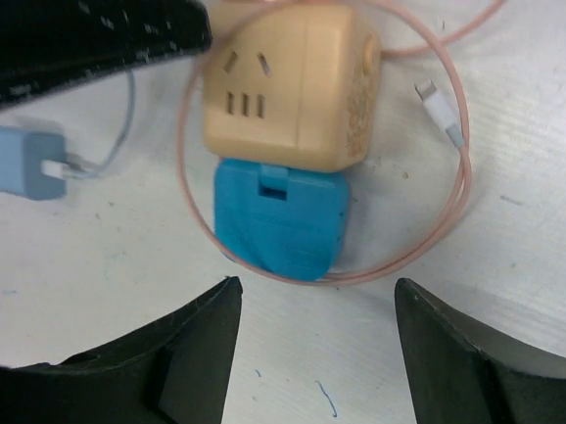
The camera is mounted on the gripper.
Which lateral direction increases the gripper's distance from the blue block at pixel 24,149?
Right.
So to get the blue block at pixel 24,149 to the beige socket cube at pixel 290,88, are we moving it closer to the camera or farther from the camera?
Closer.
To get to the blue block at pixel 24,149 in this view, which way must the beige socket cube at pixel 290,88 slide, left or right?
Left.
